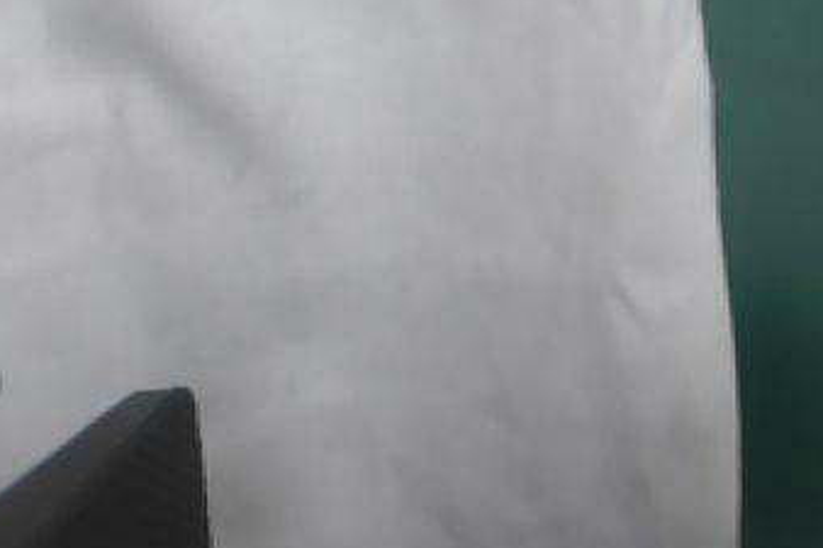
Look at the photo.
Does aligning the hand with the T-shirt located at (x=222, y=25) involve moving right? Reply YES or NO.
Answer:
NO
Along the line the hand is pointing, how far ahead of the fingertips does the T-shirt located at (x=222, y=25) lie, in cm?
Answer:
4.4
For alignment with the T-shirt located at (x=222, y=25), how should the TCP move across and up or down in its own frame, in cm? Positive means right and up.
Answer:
-3.8, 3.5
